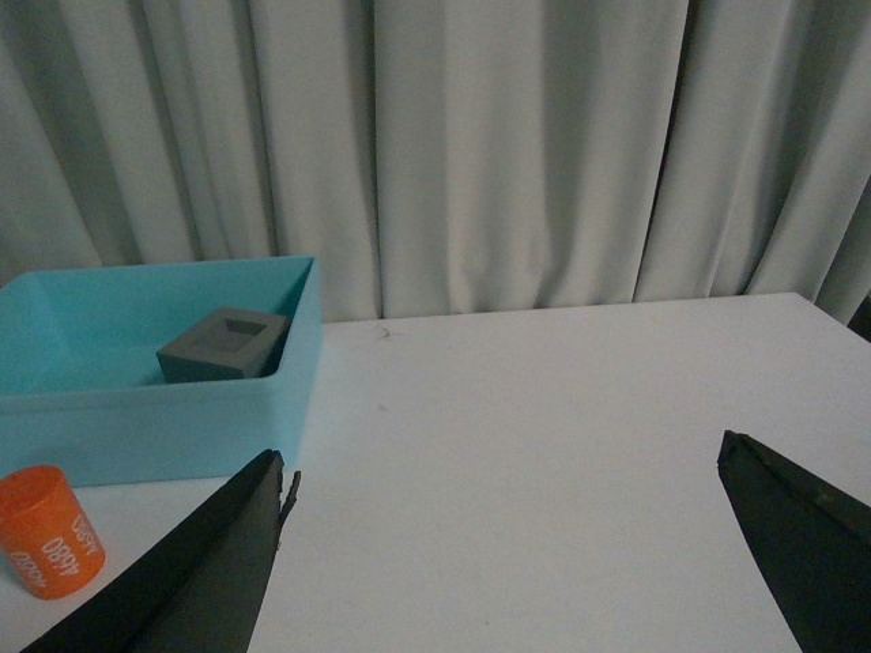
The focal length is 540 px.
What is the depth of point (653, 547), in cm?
38.9
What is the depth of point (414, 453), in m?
0.48
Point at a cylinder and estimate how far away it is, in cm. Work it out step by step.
Pixel: (51, 532)
Edges: (11, 474), (76, 591)
Size in pixels = √((76 − 11)² + (591 − 474)²) = 134 px
Actual size ≈ 9.2 cm
Distance = focal length × actual size / size in pixels = 540 × 9.2 / 134 = 37.1 cm
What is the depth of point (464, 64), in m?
0.51
